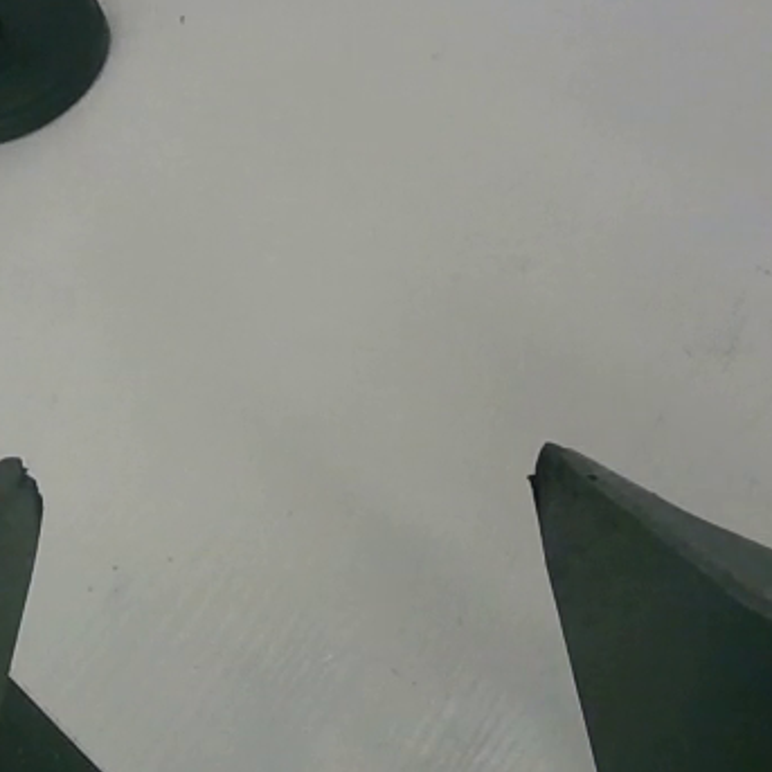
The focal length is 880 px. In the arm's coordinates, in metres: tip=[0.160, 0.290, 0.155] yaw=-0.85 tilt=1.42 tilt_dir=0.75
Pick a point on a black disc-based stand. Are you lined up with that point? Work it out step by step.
Black disc-based stand: pixel (5, 52)
Spot straight below the gripper: (395, 661)
Gap right in the image: about -0.178 m
Gap up in the image: about 0.307 m
Image right, in the arm's axes = (cos(yaw), sin(yaw)) = (cos(-0.85), sin(-0.85)) = (0.660, -0.751)
Image up, in the arm's axes = (-sin(yaw), cos(yaw)) = (0.751, 0.660)
Move = gap right * image right + gap up * image up = -0.178 * (0.660, -0.751) + 0.307 * (0.751, 0.660) = (0.113, 0.336) m
Goal = tip + move = (0.160, 0.290) + (0.113, 0.336) = (0.273, 0.626) m
Distance to move = sqrt(0.113^2 + 0.336^2) = 0.354 m
Lined up (within 0.02 m)? 0.354 >= 0.02, so no
